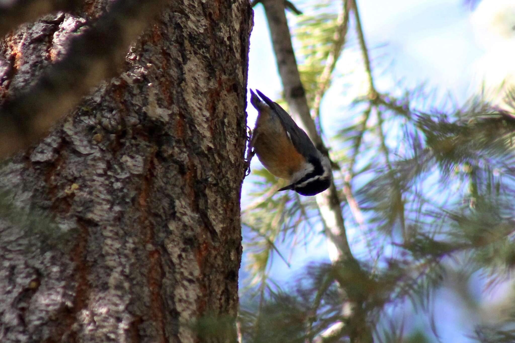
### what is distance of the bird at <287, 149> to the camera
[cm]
67.5 centimeters from the camera.

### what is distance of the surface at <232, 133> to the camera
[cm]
44.8 centimeters from the camera.

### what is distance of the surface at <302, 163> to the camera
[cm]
67.3 centimeters from the camera.

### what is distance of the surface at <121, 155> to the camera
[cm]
40.8 centimeters from the camera.

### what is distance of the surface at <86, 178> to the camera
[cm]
40.1 centimeters from the camera.

